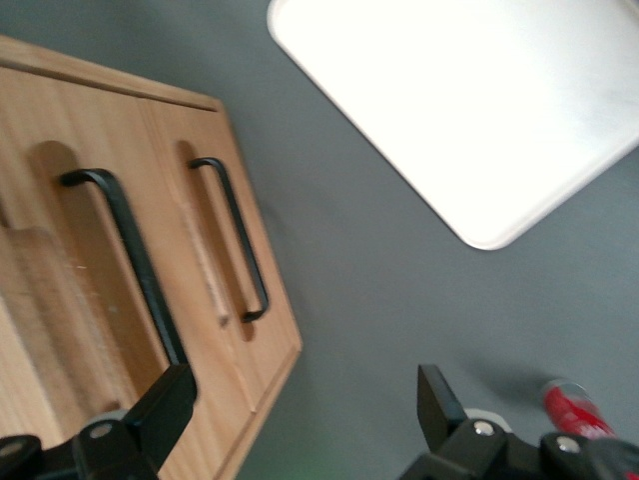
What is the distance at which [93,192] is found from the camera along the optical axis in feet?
0.81

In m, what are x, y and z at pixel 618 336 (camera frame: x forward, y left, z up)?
(0.449, -0.347, -0.113)

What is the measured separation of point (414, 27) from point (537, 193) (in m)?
0.23

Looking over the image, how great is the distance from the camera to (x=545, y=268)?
1.470 ft

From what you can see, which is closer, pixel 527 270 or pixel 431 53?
pixel 431 53

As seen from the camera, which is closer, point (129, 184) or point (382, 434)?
point (129, 184)

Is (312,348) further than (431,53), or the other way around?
(312,348)

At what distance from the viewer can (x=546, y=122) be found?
411mm

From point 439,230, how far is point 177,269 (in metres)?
0.30

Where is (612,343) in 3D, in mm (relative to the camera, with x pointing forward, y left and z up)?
(452, -342, -122)

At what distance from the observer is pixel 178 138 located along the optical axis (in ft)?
1.21

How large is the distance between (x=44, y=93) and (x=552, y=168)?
18.24 inches

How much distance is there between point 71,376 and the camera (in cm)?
20.4

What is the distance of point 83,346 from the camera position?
8.50 inches

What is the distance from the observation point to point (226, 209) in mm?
416

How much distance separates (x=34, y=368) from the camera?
7.41 inches

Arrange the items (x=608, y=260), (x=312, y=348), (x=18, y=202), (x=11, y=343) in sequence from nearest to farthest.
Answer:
(x=11, y=343) → (x=18, y=202) → (x=608, y=260) → (x=312, y=348)

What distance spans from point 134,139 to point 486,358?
465mm

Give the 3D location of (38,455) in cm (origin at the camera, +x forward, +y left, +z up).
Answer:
(9.4, 7.0, -5.3)

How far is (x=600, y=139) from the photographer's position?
0.40 m

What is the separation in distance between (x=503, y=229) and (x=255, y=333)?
0.31 metres

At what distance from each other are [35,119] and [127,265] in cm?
10.1

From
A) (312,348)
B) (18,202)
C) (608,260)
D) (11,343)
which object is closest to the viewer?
(11,343)
